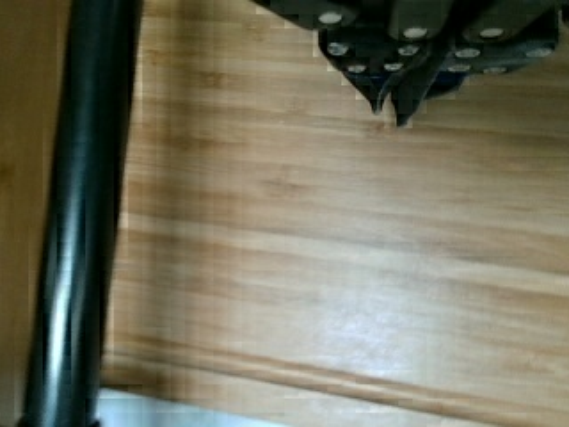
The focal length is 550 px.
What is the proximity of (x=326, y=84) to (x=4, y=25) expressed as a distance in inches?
4.91

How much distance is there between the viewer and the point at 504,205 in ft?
0.692

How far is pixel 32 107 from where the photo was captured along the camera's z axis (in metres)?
0.223

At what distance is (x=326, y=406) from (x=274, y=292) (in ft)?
0.163

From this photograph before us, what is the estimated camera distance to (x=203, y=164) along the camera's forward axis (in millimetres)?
236

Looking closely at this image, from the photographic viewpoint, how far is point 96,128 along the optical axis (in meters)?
0.169

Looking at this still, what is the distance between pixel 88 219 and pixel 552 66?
0.583 ft

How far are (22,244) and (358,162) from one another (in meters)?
0.140

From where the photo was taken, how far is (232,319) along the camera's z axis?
0.758 ft

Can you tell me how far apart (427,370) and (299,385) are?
51 millimetres

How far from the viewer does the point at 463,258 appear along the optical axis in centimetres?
21.3

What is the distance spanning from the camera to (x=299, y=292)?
22.6 centimetres

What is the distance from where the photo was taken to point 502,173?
212 millimetres

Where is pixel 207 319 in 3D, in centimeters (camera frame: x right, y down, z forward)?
(-3.3, 4.5, 23.3)

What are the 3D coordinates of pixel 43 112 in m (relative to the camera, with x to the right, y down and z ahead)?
(-0.101, -0.042, 0.230)

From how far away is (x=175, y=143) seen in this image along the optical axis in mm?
240

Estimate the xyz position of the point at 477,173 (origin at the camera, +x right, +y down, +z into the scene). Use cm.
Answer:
(7.5, -1.6, 21.3)
